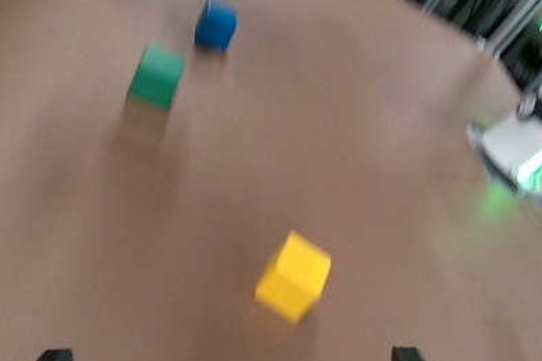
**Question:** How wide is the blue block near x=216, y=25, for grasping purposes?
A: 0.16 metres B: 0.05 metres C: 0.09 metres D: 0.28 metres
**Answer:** B

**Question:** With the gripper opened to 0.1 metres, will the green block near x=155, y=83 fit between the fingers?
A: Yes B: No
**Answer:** A

